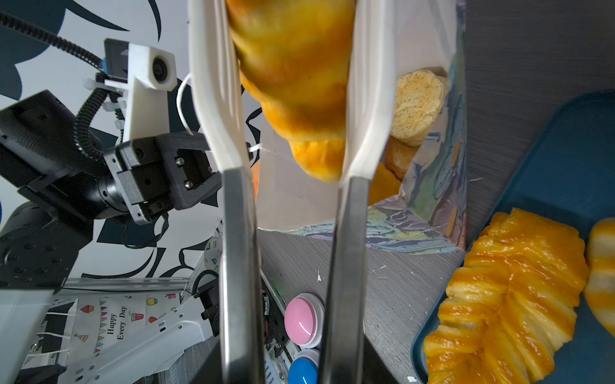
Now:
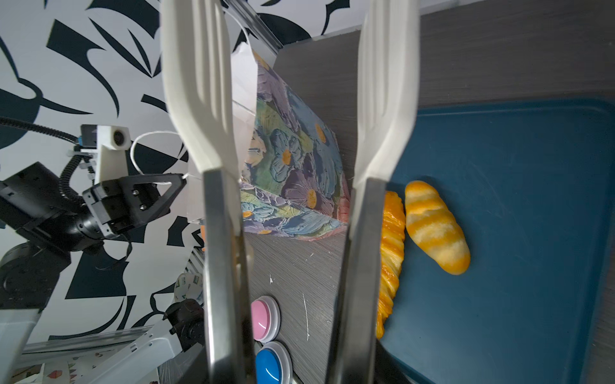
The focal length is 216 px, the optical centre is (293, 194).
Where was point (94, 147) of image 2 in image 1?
[124, 80]
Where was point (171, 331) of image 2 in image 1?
[203, 316]
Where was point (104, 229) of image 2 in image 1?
[135, 212]
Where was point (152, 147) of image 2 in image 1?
hidden
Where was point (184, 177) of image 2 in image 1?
[251, 149]
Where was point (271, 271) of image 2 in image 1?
[321, 268]
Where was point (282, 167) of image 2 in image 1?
[447, 171]
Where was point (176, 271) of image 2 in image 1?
[207, 230]
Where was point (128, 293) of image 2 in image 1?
[158, 245]
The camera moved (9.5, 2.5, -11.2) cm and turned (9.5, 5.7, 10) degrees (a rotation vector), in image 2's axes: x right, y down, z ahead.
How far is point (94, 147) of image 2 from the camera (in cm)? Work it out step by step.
Same point in image 1: (124, 80)
Lens distortion: small, but non-square pixels can throw off triangulation
Depth by eye ≈ 29.5 cm
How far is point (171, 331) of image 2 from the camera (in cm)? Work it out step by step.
Same point in image 1: (203, 316)
Lens distortion: small, but non-square pixels can throw off triangulation
Depth by eye ≈ 43.2 cm
